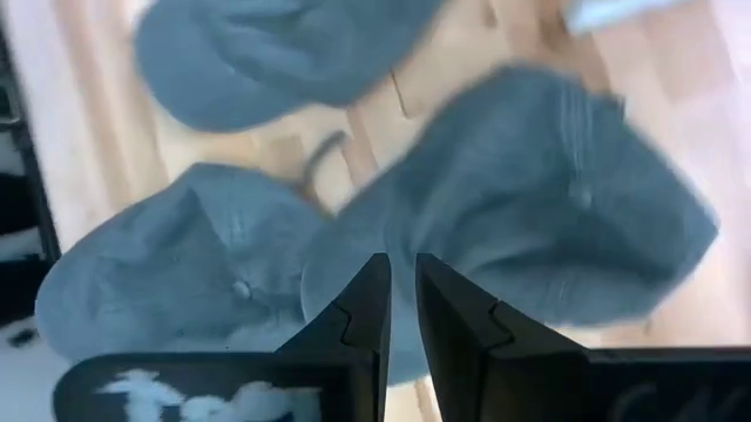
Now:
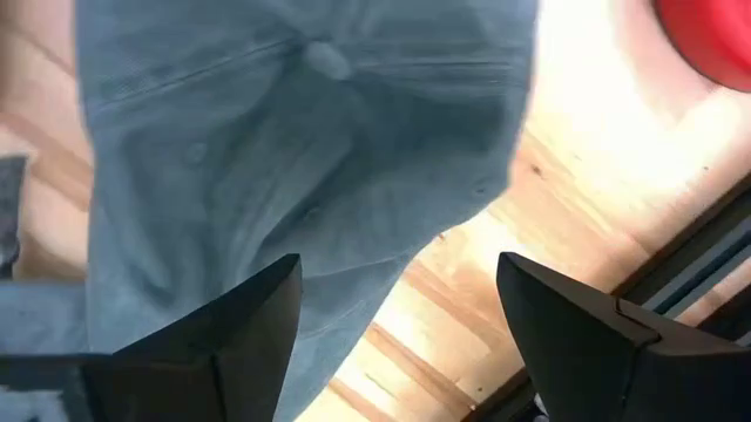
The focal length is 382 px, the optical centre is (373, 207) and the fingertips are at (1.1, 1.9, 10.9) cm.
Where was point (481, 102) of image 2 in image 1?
[661, 262]
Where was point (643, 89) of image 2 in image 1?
out of view
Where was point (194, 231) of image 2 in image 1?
[445, 235]
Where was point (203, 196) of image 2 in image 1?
[457, 221]
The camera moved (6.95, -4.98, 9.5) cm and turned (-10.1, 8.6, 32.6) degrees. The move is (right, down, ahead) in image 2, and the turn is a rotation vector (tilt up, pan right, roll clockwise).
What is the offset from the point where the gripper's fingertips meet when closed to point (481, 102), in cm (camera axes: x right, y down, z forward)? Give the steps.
Same point in image 1: (661, 262)
Lens distortion: small
Without the rotation = (661, 262) rotated by (10.1, -8.6, -32.6) degrees = (556, 59)
Shift in x = 556 - 481 = 75 px
Pixels from centre = 556 - 373 = 183 px
Depth = (focal length * move right - pixels from centre * move ahead) / shift = (382 * 6.95 - 183 * 9.5) / 75 = (2654.9 - 1738.5) / 75 = 916.4 / 75 = 12.2 cm
Right of the camera = (x - centre x) * depth / focal length = (481 - 373) * 12.2 / 382 = 3.4 cm
Down from the camera = (y - centre y) * depth / focal length = (102 - 207) * 12.2 / 382 = -3.4 cm
From the fingertips = (right, down, depth) - fingertips = (3.4, -3.4, 12.2) - (1.1, 1.9, 10.9) = (2.3, -5.3, 1.3) cm
Is that point where the fingertips would close? no
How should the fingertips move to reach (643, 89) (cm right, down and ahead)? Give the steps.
Same point in image 1: out of view, so can't triangulate
Depth by eye: about 19.0 cm
Right of the camera: about 13.7 cm
Down from the camera: about -5.9 cm
From the fingertips = (right, down, depth) - fingertips = (13.7, -5.9, 19.0) - (1.1, 1.9, 10.9) = (12.6, -7.8, 8.1) cm
Is that point where the fingertips would close? no
